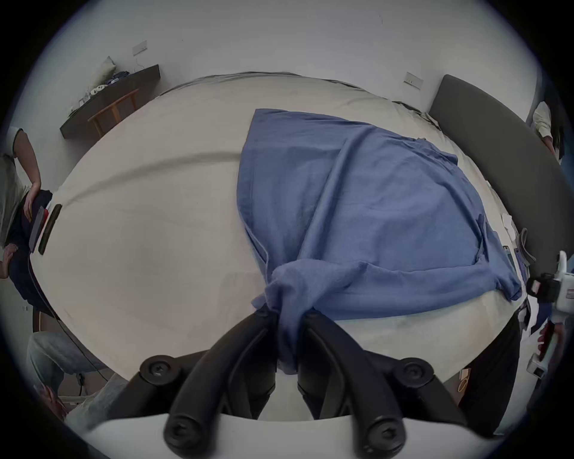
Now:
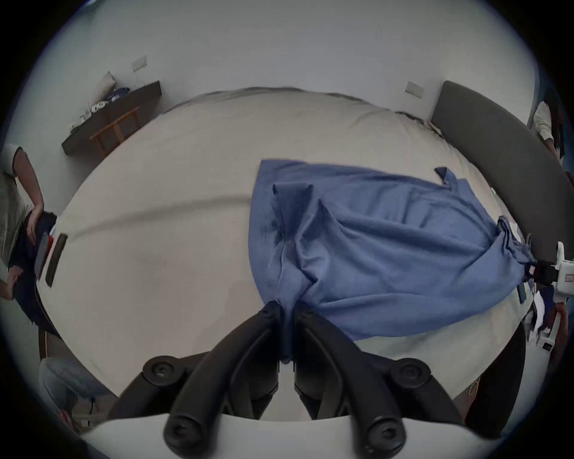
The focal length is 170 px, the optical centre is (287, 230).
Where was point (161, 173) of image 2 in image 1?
[157, 139]
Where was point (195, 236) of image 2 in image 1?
[182, 182]
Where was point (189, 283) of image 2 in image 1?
[171, 220]
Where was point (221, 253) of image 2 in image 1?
[204, 194]
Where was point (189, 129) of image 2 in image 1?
[186, 105]
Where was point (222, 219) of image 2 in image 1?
[209, 168]
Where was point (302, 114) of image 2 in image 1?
[296, 93]
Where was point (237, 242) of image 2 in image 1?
[220, 185]
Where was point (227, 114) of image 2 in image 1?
[223, 92]
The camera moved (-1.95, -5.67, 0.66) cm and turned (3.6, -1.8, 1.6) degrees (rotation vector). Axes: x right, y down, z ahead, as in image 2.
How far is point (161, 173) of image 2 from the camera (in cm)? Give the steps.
Match in image 1: (157, 139)
Lens distortion: too large to triangulate
Estimated depth ≈ 28.8 cm
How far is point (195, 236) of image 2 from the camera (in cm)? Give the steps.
Match in image 1: (182, 182)
Lens distortion: too large to triangulate
Estimated depth ≈ 20.3 cm
